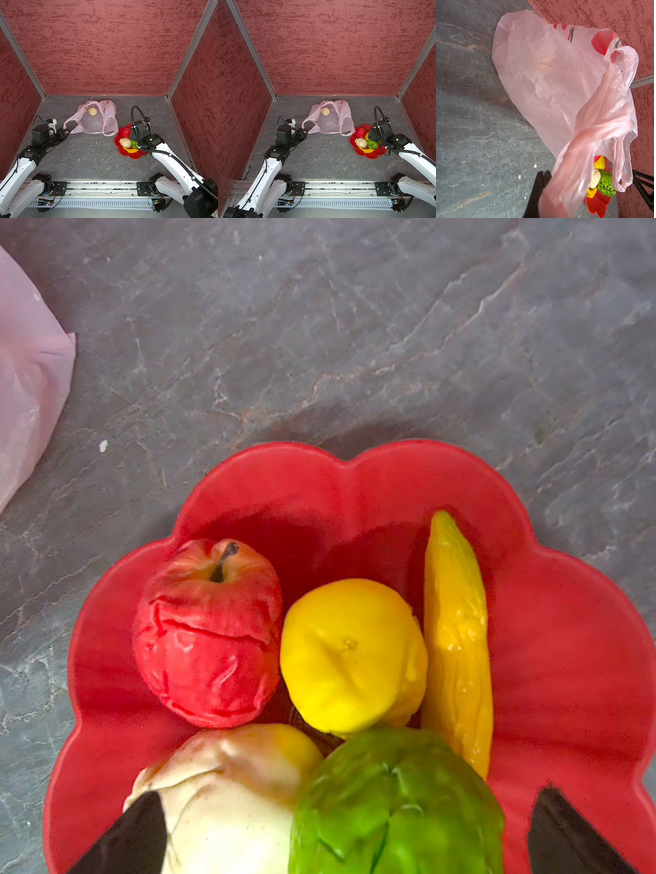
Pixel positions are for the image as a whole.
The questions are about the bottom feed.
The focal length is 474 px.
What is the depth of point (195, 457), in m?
0.285
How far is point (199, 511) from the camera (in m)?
0.223
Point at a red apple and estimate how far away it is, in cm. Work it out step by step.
Pixel: (211, 632)
Opposite edges: (133, 628), (280, 637)
Size in the image = √((280 − 133)² + (637 − 628)²) = 147 px
True size ≈ 5.7 cm
Depth = focal length × true size ÷ size in the image = 474 × 5.7 ÷ 147 = 18.4 cm
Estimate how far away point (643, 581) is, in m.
0.228
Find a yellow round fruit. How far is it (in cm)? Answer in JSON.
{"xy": [350, 653], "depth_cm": 18.3}
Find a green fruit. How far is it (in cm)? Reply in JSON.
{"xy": [396, 844], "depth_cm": 13.8}
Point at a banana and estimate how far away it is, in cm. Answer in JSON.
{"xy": [459, 640], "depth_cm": 20.1}
